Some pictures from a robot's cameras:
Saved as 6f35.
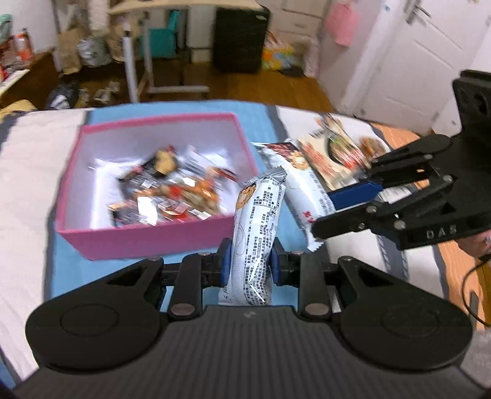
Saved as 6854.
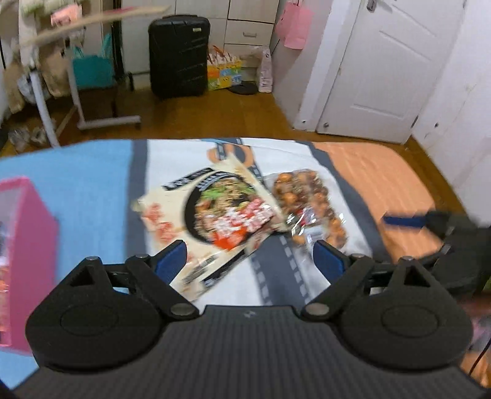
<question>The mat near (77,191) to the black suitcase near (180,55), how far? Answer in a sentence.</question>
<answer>It comes to 1163mm.</answer>
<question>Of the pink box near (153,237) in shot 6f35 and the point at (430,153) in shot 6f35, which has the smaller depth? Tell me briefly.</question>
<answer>The point at (430,153) in shot 6f35, it seems.</answer>
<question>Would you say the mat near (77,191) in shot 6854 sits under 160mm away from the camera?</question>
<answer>Nope.</answer>
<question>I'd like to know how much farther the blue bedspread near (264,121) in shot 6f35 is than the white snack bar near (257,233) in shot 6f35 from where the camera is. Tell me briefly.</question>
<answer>About 433mm.</answer>
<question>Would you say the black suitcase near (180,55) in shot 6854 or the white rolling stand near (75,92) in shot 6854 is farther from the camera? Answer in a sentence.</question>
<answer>The black suitcase is farther.</answer>
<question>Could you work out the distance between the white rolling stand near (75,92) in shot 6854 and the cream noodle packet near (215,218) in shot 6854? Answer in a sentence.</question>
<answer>I get 1158mm.</answer>
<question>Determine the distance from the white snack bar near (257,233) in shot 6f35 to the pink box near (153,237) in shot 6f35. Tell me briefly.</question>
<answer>roughly 200mm</answer>
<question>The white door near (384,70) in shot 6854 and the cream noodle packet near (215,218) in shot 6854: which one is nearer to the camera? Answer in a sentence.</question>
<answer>The closer one is the cream noodle packet.</answer>
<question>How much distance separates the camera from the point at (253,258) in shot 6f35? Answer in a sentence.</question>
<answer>It's 127mm away.</answer>
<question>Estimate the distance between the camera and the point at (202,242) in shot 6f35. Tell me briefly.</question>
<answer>Somewhere near 332mm.</answer>
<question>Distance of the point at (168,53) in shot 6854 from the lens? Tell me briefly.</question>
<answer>Roughly 1112mm.</answer>
